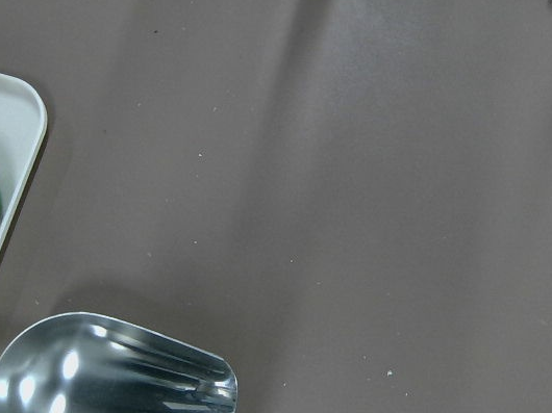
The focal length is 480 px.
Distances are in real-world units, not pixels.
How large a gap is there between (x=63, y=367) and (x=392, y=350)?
0.716 feet

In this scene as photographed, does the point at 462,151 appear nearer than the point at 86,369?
No

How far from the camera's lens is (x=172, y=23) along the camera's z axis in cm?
37.2

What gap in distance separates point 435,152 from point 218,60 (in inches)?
6.91

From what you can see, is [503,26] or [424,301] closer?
[424,301]

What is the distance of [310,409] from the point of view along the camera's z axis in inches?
12.71

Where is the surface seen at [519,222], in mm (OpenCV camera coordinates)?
(171, 11, 339)

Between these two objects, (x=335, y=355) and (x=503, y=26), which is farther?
(x=503, y=26)

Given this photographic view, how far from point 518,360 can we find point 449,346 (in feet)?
0.15

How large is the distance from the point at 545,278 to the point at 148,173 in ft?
0.95

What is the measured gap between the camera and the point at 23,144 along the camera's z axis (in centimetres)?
35.8

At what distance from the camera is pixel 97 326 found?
0.31 meters

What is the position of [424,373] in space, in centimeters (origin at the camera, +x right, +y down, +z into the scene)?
(10.0, 11.3, 32.4)

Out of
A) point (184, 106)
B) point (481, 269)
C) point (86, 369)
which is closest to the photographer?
point (86, 369)

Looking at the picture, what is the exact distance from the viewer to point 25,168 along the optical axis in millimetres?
346

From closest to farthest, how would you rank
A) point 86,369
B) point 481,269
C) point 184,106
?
point 86,369, point 481,269, point 184,106

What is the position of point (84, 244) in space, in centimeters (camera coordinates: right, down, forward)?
(-13.8, 2.8, 34.7)

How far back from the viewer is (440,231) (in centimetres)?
34.0

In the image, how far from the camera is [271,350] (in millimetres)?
330

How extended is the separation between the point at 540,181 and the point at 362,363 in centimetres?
18.0

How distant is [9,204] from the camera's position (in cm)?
34.1

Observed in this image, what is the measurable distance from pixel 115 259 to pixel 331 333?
162mm

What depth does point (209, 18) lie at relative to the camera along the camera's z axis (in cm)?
37.2
